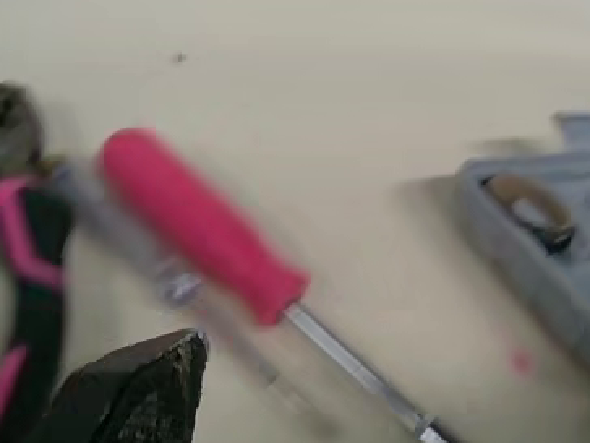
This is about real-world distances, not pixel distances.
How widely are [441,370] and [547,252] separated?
8.2 centimetres

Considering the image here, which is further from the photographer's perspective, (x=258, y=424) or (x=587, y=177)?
(x=587, y=177)

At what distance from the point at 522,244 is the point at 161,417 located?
0.604 ft

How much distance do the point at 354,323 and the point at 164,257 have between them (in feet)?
0.205

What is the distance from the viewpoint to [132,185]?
0.698 feet

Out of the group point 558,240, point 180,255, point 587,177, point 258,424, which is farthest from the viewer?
point 587,177

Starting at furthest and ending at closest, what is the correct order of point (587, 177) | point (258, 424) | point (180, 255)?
point (587, 177) > point (180, 255) > point (258, 424)

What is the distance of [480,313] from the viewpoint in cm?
22.2

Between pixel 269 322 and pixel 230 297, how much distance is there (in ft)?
0.048

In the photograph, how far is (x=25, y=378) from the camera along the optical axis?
0.140 metres

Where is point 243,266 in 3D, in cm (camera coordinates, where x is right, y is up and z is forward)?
(-1.5, -1.4, 19.4)

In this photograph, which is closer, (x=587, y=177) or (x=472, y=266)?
(x=472, y=266)

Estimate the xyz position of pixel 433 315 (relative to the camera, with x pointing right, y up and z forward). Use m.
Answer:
(0.048, -0.033, 0.215)

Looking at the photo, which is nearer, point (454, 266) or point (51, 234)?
point (51, 234)

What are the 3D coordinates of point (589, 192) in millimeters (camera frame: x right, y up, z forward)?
(141, 14, 294)

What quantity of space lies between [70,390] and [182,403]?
0.022 meters

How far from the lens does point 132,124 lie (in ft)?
0.856

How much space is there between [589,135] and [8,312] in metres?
0.280

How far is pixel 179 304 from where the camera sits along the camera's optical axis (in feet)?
0.624

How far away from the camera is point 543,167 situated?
0.294 metres

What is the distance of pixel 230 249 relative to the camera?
19.7 centimetres

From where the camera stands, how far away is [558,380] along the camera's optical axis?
20.5 cm

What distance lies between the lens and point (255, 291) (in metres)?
0.190
